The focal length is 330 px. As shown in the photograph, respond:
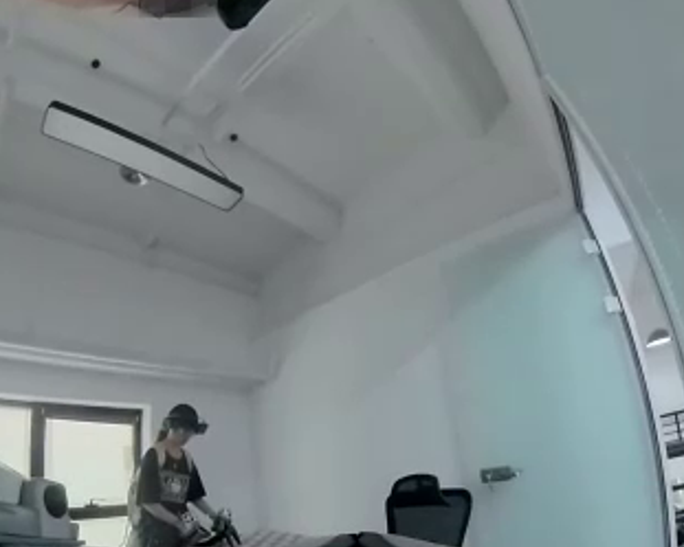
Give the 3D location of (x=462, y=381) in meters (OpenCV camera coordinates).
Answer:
(0.720, 0.613, 1.799)

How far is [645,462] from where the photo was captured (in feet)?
3.31

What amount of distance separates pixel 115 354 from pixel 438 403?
235.1 cm

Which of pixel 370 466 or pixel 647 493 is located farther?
pixel 370 466

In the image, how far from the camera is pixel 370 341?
7.864ft

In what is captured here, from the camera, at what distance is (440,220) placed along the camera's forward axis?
238.8 centimetres

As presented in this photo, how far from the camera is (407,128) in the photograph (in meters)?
2.65

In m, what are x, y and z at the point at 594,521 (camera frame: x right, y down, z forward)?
(1.246, 1.118, 1.027)

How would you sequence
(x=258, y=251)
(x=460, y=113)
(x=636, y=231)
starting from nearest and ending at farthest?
(x=636, y=231) → (x=460, y=113) → (x=258, y=251)

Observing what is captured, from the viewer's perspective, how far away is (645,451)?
1032 millimetres

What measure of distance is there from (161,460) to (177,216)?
2051 millimetres

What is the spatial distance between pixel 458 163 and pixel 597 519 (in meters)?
2.48

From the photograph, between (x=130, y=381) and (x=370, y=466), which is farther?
(x=130, y=381)

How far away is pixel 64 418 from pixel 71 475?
19.30 inches

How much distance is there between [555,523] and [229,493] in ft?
9.09

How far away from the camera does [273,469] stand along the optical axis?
2.67 metres

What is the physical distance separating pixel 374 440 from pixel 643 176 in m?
2.07

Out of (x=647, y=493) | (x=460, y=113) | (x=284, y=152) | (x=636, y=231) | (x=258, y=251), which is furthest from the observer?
(x=258, y=251)

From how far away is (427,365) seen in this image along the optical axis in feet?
6.58

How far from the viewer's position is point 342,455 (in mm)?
2193

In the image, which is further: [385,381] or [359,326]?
[359,326]

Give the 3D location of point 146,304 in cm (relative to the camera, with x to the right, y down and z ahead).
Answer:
(-172.2, 19.6, 273.2)

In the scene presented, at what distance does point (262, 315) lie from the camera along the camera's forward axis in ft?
11.57
